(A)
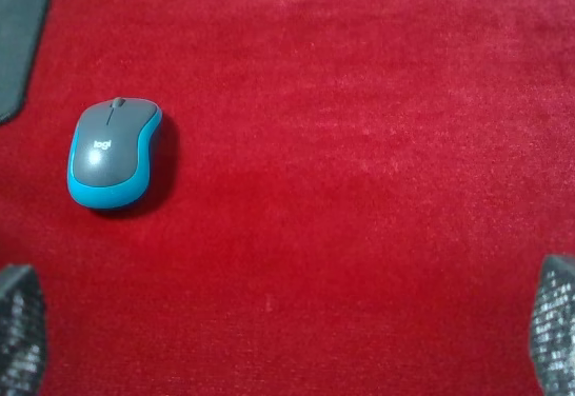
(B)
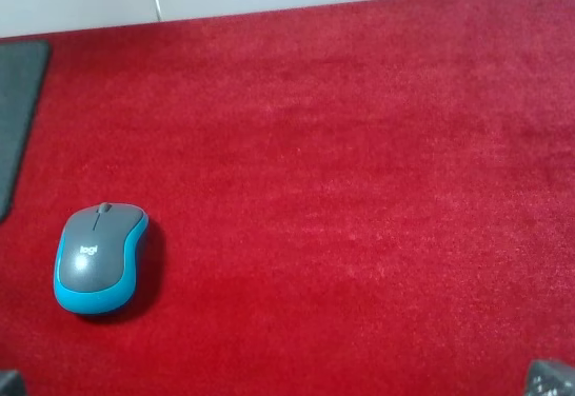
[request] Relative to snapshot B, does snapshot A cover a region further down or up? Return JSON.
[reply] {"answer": "down"}
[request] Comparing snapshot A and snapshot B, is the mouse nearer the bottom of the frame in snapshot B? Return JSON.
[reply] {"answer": "yes"}
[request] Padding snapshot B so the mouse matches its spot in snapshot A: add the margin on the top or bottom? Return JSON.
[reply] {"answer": "bottom"}
